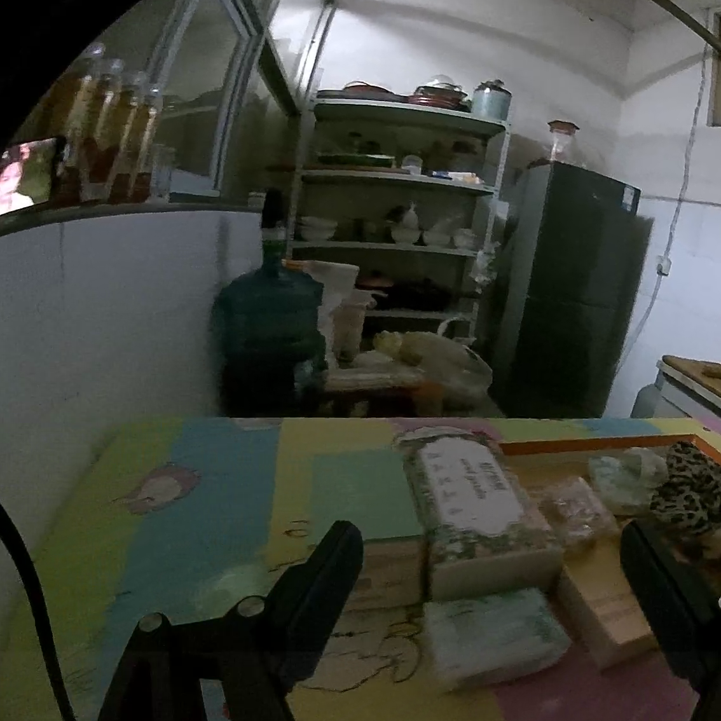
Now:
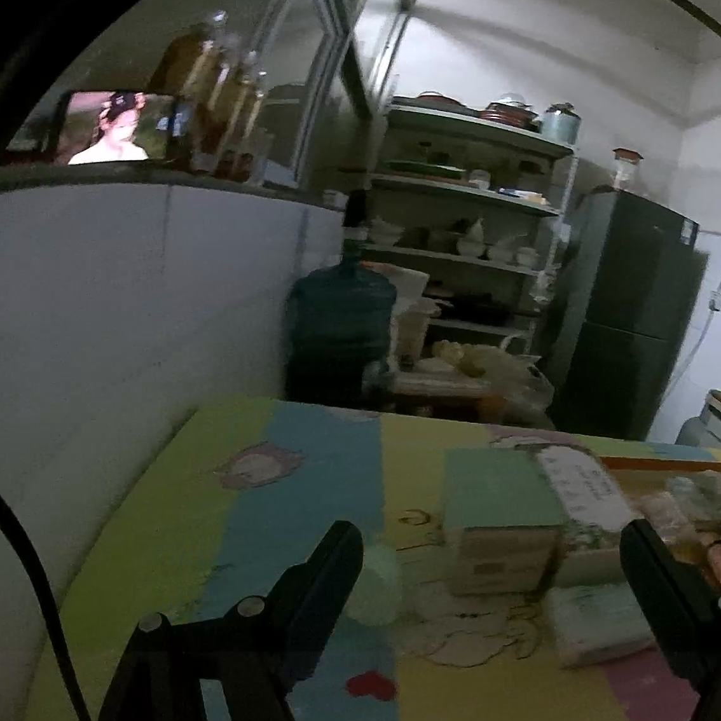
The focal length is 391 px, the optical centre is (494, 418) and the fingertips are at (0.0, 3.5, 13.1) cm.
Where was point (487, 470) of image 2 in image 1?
[352, 476]
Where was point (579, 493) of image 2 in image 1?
[457, 493]
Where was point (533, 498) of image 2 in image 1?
[394, 506]
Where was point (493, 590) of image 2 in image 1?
[372, 606]
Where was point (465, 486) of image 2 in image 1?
[327, 498]
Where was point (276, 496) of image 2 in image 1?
[173, 518]
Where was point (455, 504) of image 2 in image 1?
[318, 518]
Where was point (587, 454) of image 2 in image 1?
[482, 443]
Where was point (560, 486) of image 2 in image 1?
[438, 485]
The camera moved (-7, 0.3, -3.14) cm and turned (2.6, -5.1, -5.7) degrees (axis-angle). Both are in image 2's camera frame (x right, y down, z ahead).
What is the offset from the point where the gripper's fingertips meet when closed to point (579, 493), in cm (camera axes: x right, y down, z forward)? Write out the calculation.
In image 1: (457, 493)
Lens distortion: small
Corrected for the turn = (457, 493) rotated by (-2.6, 5.1, 5.7) degrees = (484, 509)
Parallax in x = 484 - 579 = -95 px
Pixels from centre = 484 - 494 = -10 px
Depth = (focal length * move right - pixels from centre * move ahead) / parallax = (391 * (-7) - (-10) * (-3.14)) / (-95) = (-2737 - 31.4) / (-95) = -2768.4 / (-95) = 29.1 cm
Right of the camera ≈ 6.5 cm
Down from the camera ≈ 5.8 cm
Offset = (right, down, depth) - fingertips = (6.5, 5.8, 29.1) - (0.0, 3.5, 13.1) = (6.5, 2.3, 16.0) cm
Between the fingers? no
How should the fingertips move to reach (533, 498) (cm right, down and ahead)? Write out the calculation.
In image 1: (394, 506)
Lens distortion: small
Corrected for the turn = (394, 506) rotated by (-2.6, 5.1, 5.7) degrees = (420, 514)
Parallax in x = 420 - 533 = -113 px
Pixels from centre = 420 - 494 = -74 px
Depth = (focal length * move right - pixels from centre * move ahead) / parallax = (391 * (-7) - (-74) * (-3.14)) / (-113) = (-2737 - 232.36) / (-113) = -2969.36 / (-113) = 26.3 cm
Right of the camera = (x - centre x) * depth / focal length = (533 - 494) * 26.3 / 391 = 2.6 cm
Down from the camera = (y - centre y) * depth / focal length = (498 - 418) * 26.3 / 391 = 5.4 cm
Offset = (right, down, depth) - fingertips = (2.6, 5.4, 26.3) - (0.0, 3.5, 13.1) = (2.6, 1.9, 13.2) cm
Between the fingers? no
